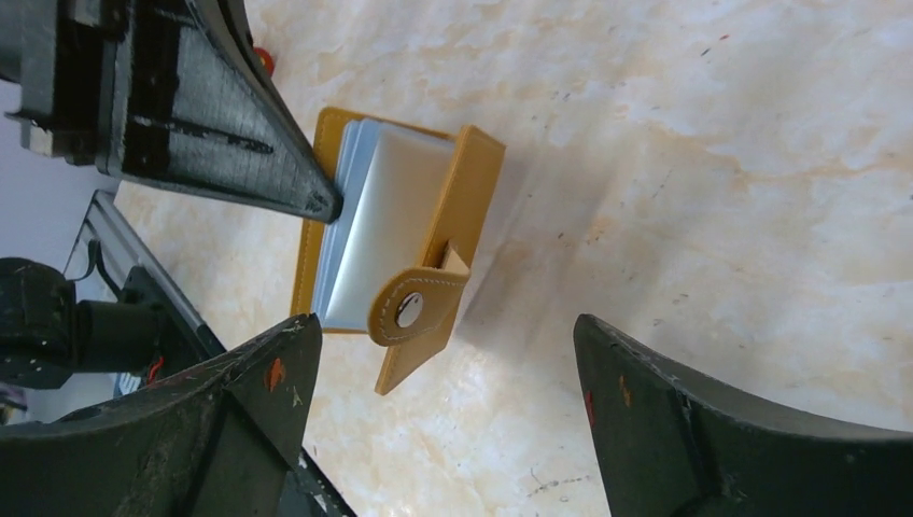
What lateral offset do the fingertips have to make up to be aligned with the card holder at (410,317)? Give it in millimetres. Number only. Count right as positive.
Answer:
-12
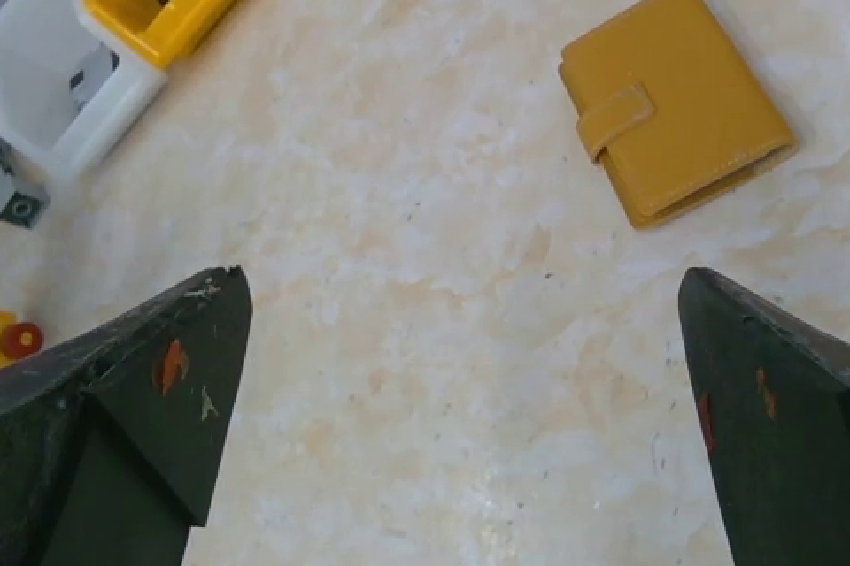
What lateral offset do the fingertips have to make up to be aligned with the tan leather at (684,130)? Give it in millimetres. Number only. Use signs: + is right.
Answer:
+95
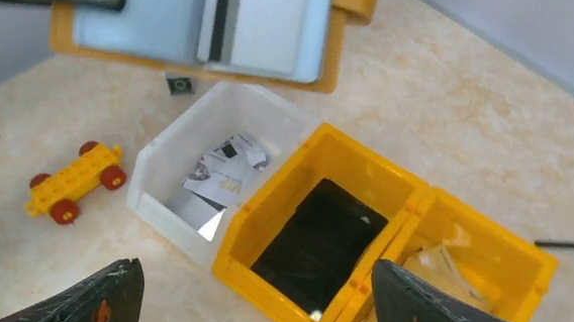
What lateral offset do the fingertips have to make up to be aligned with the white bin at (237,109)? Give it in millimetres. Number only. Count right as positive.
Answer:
-27
